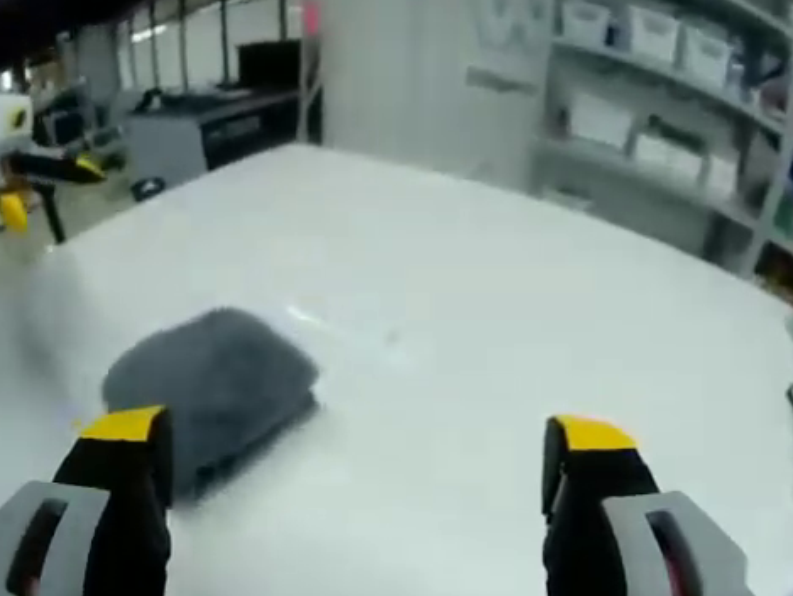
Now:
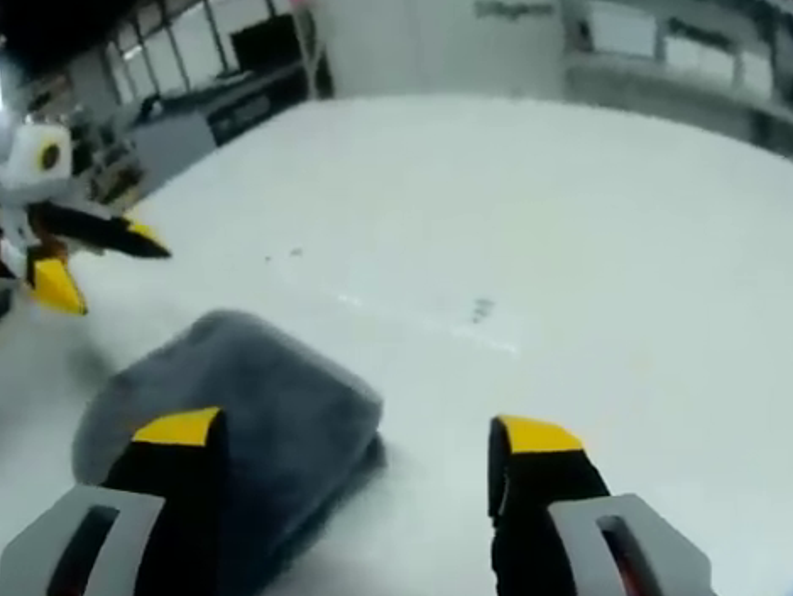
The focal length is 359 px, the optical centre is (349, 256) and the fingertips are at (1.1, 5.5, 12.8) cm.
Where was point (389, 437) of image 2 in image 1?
[321, 398]
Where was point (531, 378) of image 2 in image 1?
[415, 387]
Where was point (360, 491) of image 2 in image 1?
[304, 422]
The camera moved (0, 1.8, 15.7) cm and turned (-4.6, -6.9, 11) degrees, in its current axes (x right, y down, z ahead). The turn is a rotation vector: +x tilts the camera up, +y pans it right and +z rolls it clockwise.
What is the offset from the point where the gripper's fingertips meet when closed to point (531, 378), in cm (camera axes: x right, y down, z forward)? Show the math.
Match in image 1: (415, 387)
Lens distortion: too large to triangulate
Depth ~ 20.3 cm
Right of the camera ~ 11.9 cm
Down from the camera ~ 8.0 cm
Offset = (right, down, depth) - fingertips = (11.9, 8.0, 20.3) - (1.1, 5.5, 12.8) = (10.8, 2.5, 7.5) cm
Would closing now pinch that exact spot? no
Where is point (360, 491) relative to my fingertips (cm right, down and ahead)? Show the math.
Match in image 1: (304, 422)
Lens distortion: too large to triangulate
Depth ~ 17.4 cm
Right of the camera ~ 0.6 cm
Down from the camera ~ 13.5 cm
Offset = (right, down, depth) - fingertips = (0.6, 13.5, 17.4) - (1.1, 5.5, 12.8) = (-0.5, 8.0, 4.6) cm
Would closing now pinch that exact spot? no
